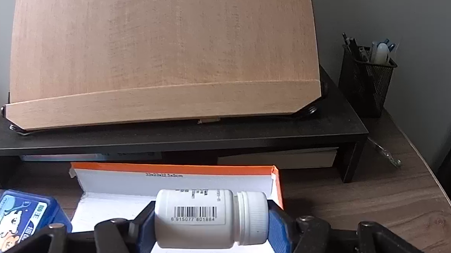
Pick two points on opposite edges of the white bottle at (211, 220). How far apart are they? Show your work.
Physical size: about 2.7 cm
Edges: (211, 189), (211, 248)
Size in the image = 248 - 189 = 59 px
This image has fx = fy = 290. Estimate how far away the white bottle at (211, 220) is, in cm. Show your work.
Depth = focal length * physical size / size in the image = 290 * 2.7 / 59 = 13.3 cm
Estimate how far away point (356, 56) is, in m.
0.373
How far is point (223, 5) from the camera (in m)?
0.292
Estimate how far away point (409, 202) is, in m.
0.280
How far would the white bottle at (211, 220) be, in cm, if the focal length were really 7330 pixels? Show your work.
Depth = focal length * physical size / size in the image = 7330 * 2.7 / 59 = 335.4 cm
